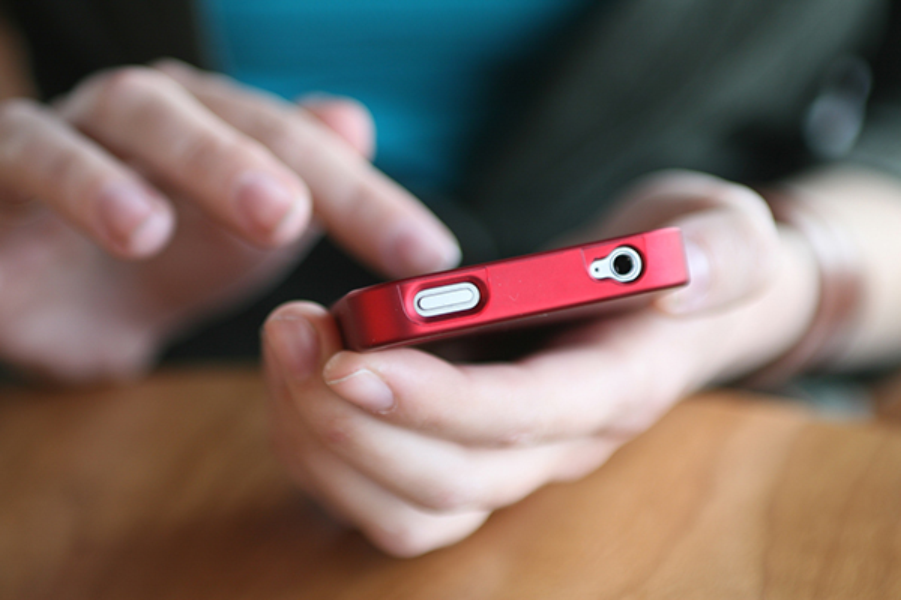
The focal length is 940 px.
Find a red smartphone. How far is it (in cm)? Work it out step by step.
Pixel: (509, 291)
Edge pixels: (338, 324), (684, 255)
Span in pixels = sqrt((684 - 338)**2 + (324 - 255)**2) = 353 px
Actual span ~ 6.1 cm
Distance from the camera = focal length * actual span / span in pixels = 940 * 6.1 / 353 = 16.2 cm
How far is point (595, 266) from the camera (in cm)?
16.5
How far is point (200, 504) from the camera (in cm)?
22.2
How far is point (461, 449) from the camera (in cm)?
18.9
